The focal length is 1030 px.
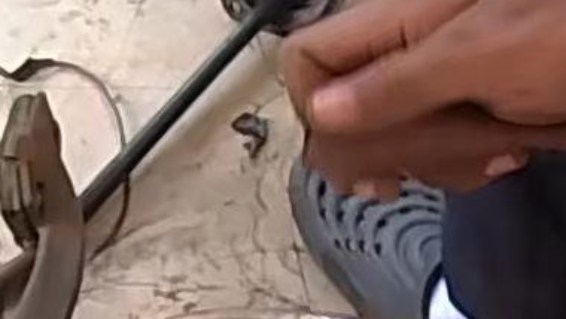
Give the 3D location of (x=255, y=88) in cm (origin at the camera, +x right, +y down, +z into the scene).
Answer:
(-2.1, -5.4, 78.9)

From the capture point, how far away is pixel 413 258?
0.615 meters

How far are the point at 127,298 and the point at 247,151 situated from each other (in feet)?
0.466

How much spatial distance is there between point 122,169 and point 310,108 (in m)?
0.395

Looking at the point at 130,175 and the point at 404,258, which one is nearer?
the point at 404,258

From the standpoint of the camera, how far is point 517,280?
0.556 m

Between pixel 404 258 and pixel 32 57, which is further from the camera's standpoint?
pixel 32 57

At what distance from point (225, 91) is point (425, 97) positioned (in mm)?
446

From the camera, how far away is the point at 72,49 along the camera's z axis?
2.628 ft

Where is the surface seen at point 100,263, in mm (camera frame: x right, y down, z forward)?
(-126, 71, 715)

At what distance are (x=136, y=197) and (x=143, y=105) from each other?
3.06 inches

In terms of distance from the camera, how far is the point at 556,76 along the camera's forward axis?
33.5 cm

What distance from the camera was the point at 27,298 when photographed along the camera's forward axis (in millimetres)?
617

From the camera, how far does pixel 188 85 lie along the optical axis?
30.27 inches

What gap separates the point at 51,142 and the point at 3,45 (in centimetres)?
17.2

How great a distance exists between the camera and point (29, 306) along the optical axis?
61.6 cm

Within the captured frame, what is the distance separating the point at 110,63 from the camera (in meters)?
0.794

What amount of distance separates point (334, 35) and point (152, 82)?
43.5 centimetres

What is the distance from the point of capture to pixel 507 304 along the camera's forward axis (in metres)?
0.558

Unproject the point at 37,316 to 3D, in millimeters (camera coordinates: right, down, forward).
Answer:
(-146, 93, 615)
